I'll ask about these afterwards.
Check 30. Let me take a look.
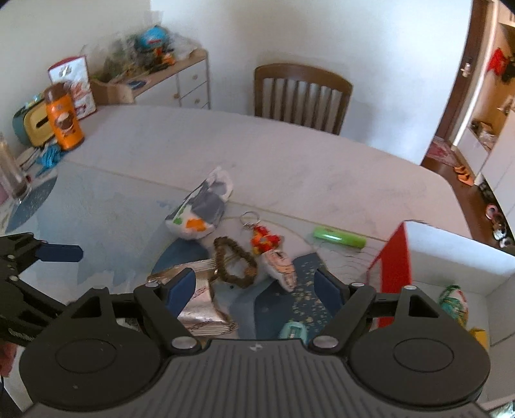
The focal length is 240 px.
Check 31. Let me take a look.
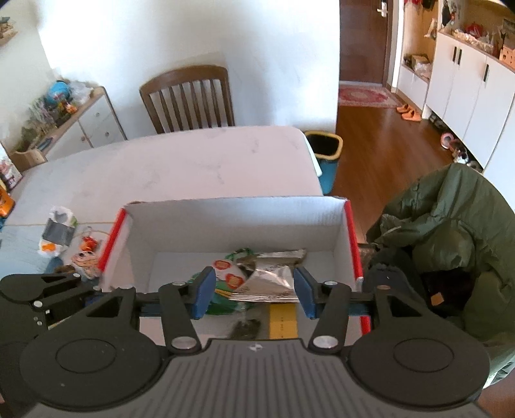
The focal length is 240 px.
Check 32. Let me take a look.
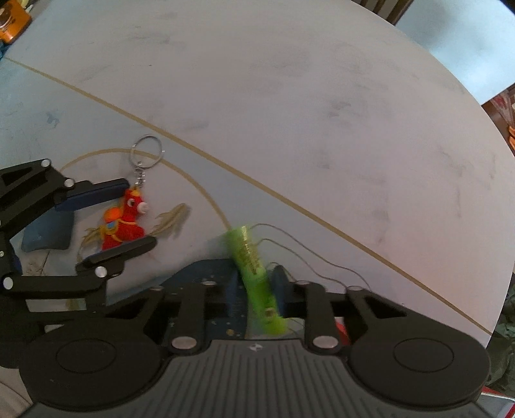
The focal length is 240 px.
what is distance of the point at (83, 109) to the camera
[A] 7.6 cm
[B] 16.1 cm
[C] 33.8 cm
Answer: [B]
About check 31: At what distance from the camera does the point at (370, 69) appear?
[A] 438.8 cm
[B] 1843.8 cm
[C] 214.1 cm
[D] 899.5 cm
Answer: [C]
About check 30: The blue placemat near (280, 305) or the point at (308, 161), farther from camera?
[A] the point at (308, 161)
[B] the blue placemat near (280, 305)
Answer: [A]
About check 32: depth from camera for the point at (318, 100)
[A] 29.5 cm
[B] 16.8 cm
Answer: [B]
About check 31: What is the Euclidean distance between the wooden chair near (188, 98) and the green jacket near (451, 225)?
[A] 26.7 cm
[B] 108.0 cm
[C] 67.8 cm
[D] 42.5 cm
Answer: [B]
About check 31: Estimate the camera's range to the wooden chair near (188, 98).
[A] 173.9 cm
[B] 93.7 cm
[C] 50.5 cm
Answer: [B]
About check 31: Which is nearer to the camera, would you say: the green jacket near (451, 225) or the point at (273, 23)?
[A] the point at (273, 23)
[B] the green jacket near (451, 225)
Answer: [B]
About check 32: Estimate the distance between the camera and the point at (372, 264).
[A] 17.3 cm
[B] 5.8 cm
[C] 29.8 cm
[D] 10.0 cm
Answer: [A]
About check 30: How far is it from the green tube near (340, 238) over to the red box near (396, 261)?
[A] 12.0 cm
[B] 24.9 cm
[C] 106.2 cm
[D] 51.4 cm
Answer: [A]
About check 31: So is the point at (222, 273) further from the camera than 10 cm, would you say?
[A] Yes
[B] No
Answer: [A]
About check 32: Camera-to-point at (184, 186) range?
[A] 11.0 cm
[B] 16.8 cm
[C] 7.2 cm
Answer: [B]
